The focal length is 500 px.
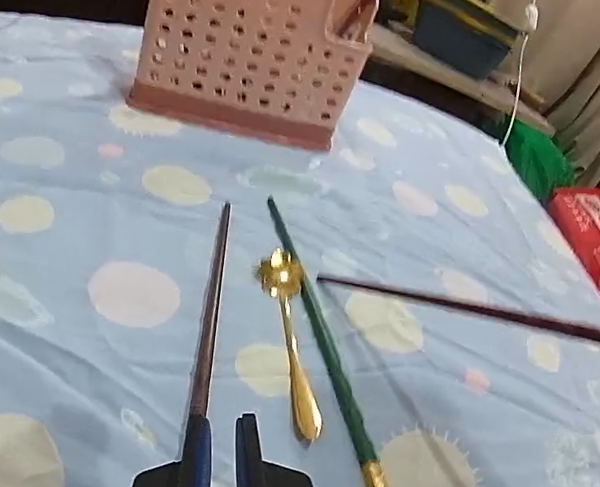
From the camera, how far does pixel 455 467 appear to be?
236 mm

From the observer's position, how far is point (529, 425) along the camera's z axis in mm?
281

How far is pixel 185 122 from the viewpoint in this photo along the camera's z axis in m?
0.400

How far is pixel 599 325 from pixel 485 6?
0.642m

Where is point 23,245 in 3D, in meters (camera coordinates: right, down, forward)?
(-0.148, -0.002, 0.240)

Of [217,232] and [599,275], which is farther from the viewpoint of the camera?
[599,275]

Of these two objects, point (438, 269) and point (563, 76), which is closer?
point (438, 269)

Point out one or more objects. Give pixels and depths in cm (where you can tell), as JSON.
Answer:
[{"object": "dark red chopstick", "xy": [472, 308]}, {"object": "grey chopstick", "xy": [210, 308], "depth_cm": 25.8}, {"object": "pink caddy", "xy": [246, 45], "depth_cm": 37.1}, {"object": "gold spoon", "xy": [292, 348], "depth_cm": 25.8}]

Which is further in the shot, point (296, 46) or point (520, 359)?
point (296, 46)

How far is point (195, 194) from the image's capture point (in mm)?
328

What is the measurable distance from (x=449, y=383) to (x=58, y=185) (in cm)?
26.9

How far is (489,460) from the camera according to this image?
24.9 cm

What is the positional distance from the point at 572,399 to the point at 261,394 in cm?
24.4

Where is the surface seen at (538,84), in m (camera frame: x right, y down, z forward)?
(0.710, -0.476, 1.301)

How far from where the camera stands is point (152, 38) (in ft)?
1.189

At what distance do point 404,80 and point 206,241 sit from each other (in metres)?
0.782

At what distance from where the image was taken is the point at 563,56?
1.225m

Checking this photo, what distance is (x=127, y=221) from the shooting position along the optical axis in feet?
0.932
